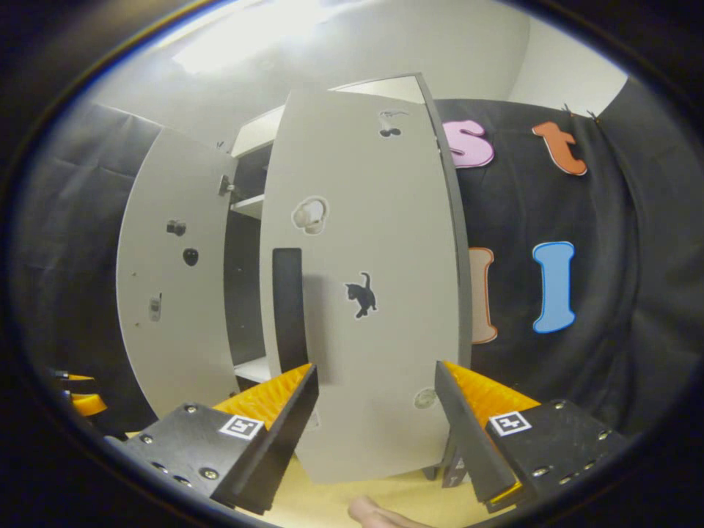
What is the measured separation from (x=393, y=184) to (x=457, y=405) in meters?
0.292

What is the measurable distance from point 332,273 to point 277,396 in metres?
0.184

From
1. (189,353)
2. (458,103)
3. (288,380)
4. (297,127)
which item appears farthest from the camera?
(458,103)

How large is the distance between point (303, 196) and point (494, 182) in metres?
0.627

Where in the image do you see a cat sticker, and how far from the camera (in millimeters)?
(361, 295), 276 millimeters

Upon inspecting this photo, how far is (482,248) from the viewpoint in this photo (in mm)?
612

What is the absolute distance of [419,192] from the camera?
30.4cm

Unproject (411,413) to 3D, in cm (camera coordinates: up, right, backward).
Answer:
(-24.4, 8.0, -26.6)

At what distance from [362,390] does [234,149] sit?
706mm

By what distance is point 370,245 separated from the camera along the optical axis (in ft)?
0.933

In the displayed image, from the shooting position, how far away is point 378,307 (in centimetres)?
27.7

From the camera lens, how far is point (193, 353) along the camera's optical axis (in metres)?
0.381

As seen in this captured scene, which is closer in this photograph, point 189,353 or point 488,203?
point 189,353

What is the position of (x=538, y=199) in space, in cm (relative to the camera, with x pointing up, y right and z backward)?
(23.6, 57.5, -54.2)

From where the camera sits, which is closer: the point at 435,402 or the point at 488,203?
the point at 435,402

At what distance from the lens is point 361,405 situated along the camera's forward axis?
25.5 cm

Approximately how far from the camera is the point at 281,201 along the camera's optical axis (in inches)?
10.66

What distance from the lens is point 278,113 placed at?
1.652ft
